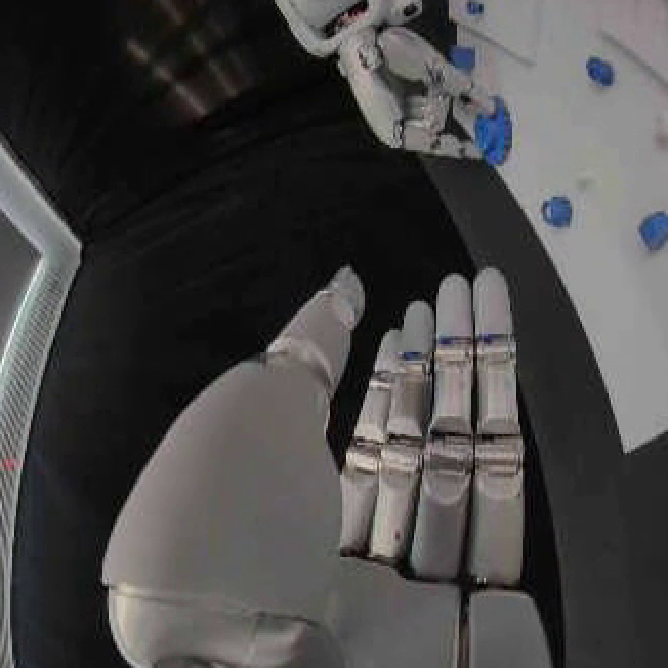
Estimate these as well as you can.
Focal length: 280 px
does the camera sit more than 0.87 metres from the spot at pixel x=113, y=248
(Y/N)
Y
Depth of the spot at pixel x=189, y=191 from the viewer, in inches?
It's about 47.2 inches away.
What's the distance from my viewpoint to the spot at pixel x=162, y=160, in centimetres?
118.0 centimetres.
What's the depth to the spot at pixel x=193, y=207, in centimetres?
The spot at pixel x=193, y=207 sits about 112.0 centimetres away.
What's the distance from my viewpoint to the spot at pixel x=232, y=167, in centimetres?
120.9 centimetres.
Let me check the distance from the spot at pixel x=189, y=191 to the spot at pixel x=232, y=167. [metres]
They're about 0.229 metres apart.
